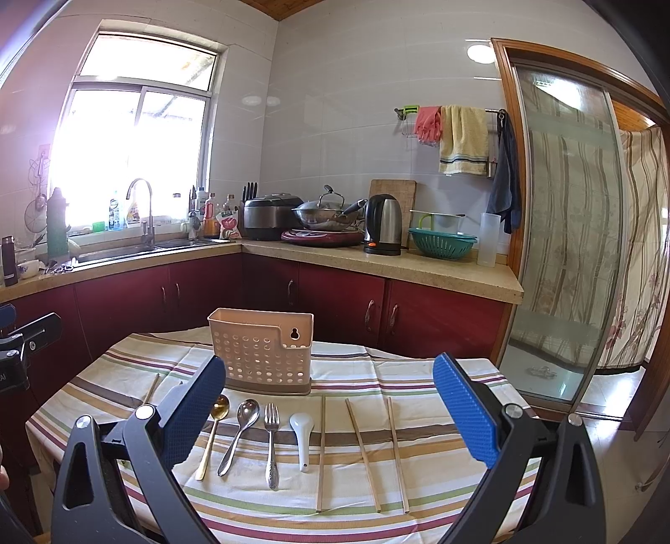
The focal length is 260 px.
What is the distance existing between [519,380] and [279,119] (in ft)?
8.20

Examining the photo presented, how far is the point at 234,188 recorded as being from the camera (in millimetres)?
1687

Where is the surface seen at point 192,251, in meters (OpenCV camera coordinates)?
(-0.554, -0.144, 0.947)

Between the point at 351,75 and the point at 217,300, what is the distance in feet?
5.14

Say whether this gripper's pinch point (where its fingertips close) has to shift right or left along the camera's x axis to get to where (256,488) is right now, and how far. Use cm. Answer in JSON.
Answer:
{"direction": "left", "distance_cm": 9.4}

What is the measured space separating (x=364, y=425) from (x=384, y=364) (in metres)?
0.21

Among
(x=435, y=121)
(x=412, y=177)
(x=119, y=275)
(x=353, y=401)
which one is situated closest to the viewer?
(x=353, y=401)

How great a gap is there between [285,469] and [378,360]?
36.5cm

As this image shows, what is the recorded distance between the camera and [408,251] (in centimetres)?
110.8

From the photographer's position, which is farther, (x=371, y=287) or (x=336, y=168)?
(x=336, y=168)

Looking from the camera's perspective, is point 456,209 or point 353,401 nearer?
point 353,401

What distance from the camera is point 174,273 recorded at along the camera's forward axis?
0.90 metres

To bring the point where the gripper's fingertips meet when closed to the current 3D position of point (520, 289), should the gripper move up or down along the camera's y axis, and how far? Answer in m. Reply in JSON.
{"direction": "up", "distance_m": 0.029}

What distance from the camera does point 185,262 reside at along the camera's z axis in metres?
0.93

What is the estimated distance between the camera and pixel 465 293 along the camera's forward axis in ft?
2.13

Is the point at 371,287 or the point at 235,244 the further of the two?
the point at 235,244

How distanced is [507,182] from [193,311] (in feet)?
4.85

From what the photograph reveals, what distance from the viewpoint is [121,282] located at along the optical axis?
0.71 metres

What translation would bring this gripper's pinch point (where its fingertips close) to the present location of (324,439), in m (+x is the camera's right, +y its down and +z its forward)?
(-0.005, 0.203, 0.222)

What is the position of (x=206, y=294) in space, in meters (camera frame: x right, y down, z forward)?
(-0.533, 0.036, 1.049)

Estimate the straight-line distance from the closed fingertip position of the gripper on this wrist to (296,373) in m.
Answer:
0.35

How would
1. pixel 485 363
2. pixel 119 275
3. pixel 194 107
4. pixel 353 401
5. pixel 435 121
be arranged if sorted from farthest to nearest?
pixel 194 107
pixel 435 121
pixel 119 275
pixel 485 363
pixel 353 401

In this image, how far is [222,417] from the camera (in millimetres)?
372

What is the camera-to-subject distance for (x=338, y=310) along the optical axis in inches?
35.64

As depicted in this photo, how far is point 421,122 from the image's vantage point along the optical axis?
97.6cm

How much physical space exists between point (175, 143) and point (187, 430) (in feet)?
6.18

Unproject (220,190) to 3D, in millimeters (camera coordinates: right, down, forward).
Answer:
(-745, -677, 1601)
